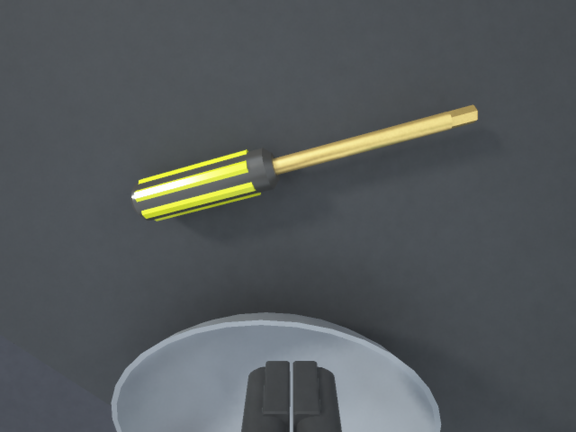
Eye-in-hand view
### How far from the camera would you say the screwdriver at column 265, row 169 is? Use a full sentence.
The range from the camera to the screwdriver at column 265, row 169 is 12.9 centimetres.

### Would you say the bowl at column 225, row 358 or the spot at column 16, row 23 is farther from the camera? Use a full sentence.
Checking the bowl at column 225, row 358 against the spot at column 16, row 23, the farther from the camera turns out to be the bowl at column 225, row 358.

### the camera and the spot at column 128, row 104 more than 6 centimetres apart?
yep

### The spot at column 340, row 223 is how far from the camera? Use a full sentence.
Along the camera's viewing axis, the spot at column 340, row 223 is 16.0 centimetres out.

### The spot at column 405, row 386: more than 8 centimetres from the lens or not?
yep

